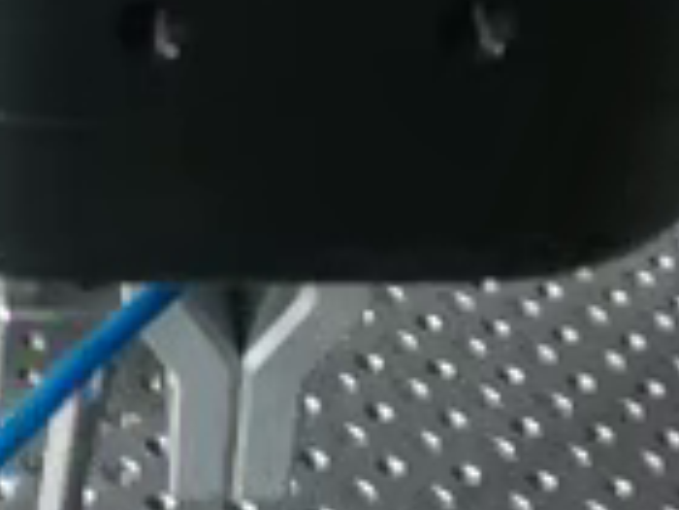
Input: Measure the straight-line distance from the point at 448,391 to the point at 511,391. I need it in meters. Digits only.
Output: 0.018
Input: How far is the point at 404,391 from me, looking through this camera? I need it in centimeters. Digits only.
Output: 40.8
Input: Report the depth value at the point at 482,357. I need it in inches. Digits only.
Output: 16.7
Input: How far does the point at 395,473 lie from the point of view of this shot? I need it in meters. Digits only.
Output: 0.382
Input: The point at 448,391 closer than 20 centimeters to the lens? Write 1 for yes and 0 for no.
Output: 0
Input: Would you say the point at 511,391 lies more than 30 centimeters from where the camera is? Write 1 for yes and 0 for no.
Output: 1
